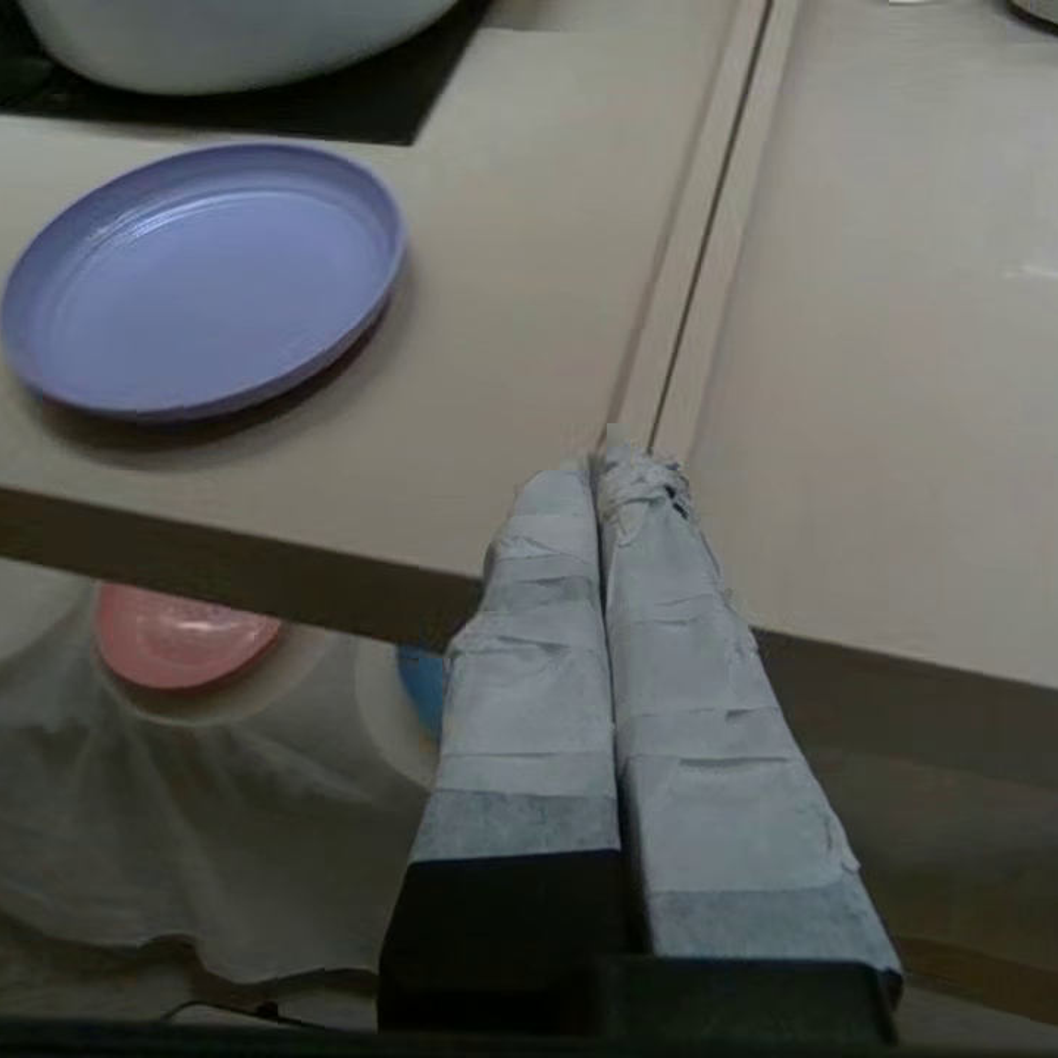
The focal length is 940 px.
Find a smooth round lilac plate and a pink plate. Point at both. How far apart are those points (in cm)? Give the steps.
Smooth round lilac plate: at (202, 281), depth ≈ 46.8 cm
Pink plate: at (177, 641), depth ≈ 83.2 cm
Difference across the image ≈ 26.5 cm
Depth difference = 83.2 − 46.8 = 36.4 cm
Straight-line distance = √(difference across the image² + depth difference²) = √(26.5² + 36.4²) = 45.0 cm
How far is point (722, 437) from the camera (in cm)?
38.1
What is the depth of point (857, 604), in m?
0.333
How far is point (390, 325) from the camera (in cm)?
43.8
